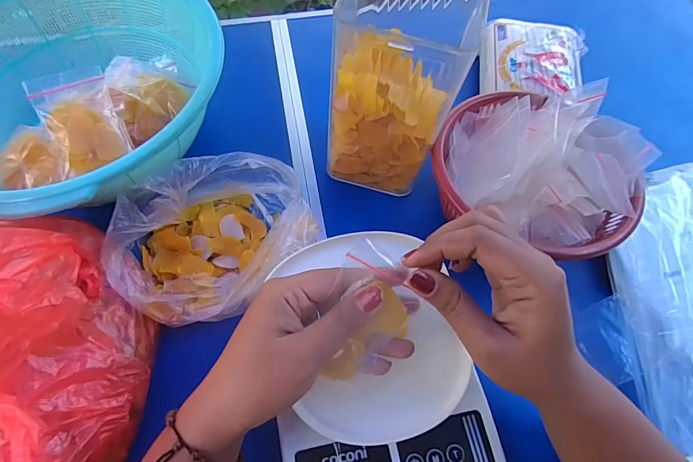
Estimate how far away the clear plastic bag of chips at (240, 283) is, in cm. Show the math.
Endpoints: (105, 236), (318, 236)
Actual size: about 18.8 cm
Size in the image = 318 - 105 = 213 px
Focal length: about 380 px
Distance from the camera = focal length * actual size / size in the image = 380 * 18.8 / 213 = 33.5 cm
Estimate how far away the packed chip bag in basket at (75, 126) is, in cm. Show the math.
Endpoints: (60, 72), (99, 168)
Actual size: about 9.1 cm
Size in the image = sqrt((99 - 60)^2 + (168 - 72)^2) = 104 px
Distance from the camera = focal length * actual size / size in the image = 380 * 9.1 / 104 = 33.2 cm
